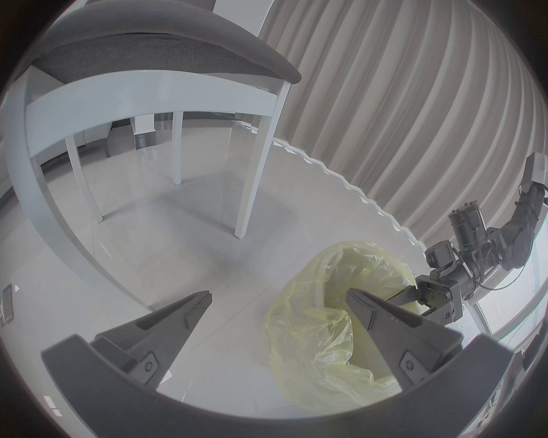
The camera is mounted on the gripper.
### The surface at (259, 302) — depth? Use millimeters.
Its depth is about 342mm.

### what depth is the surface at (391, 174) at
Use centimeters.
It's about 95.2cm away.

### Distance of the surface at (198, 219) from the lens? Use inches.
18.1in.

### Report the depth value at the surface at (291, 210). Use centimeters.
Estimated at 66.7cm.

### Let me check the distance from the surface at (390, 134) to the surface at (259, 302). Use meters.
It's about 1.362m.

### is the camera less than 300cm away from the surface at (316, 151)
yes

